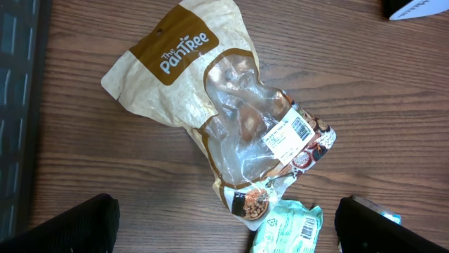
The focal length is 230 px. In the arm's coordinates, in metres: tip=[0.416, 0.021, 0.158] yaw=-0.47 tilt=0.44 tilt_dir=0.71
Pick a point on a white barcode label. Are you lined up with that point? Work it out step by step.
White barcode label: pixel (287, 138)
Spot straight below the gripper: (198, 149)
Gap right in the picture: about 0.088 m
Gap up in the picture: about 0.016 m
Picture right, in the arm's axes = (cos(yaw), sin(yaw)) = (cos(-0.47), sin(-0.47)) = (0.892, -0.453)
Picture up, in the arm's axes = (-sin(yaw), cos(yaw)) = (0.453, 0.892)
Move = gap right * picture right + gap up * picture up = 0.088 * (0.892, -0.453) + 0.016 * (0.453, 0.892) = (0.086, -0.026) m
New position = tip + move = (0.416, 0.021) + (0.086, -0.026) = (0.502, -0.005) m
Distance to move = sqrt(0.086^2 + (-0.026)^2) = 0.090 m
Lined up (within 0.02 m)? 0.090 >= 0.02, so no
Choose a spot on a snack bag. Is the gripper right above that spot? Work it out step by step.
Snack bag: pixel (181, 80)
Spot straight below the gripper: (198, 149)
Gap right in the picture: about -0.018 m
Gap up in the picture: about 0.068 m
Picture right, in the arm's axes = (cos(yaw), sin(yaw)) = (cos(-0.47), sin(-0.47)) = (0.892, -0.453)
Picture up, in the arm's axes = (-sin(yaw), cos(yaw)) = (0.453, 0.892)
Move = gap right * picture right + gap up * picture up = -0.018 * (0.892, -0.453) + 0.068 * (0.453, 0.892) = (0.015, 0.069) m
New position = tip + move = (0.416, 0.021) + (0.015, 0.069) = (0.431, 0.090) m
Distance to move = sqrt(0.015^2 + 0.069^2) = 0.071 m
Lined up (within 0.02 m)? 0.071 >= 0.02, so no
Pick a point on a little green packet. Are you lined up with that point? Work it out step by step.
Little green packet: pixel (290, 227)
Spot straight below the gripper: (198, 149)
Gap right in the picture: about 0.103 m
Gap up in the picture: about -0.088 m
Picture right, in the arm's axes = (cos(yaw), sin(yaw)) = (cos(-0.47), sin(-0.47)) = (0.892, -0.453)
Picture up, in the arm's axes = (-sin(yaw), cos(yaw)) = (0.453, 0.892)
Move = gap right * picture right + gap up * picture up = 0.103 * (0.892, -0.453) + (-0.088) * (0.453, 0.892) = (0.052, -0.125) m
New position = tip + move = (0.416, 0.021) + (0.052, -0.125) = (0.468, -0.104) m
Distance to move = sqrt(0.052^2 + (-0.125)^2) = 0.135 m
Lined up (within 0.02 m)? 0.135 >= 0.02, so no
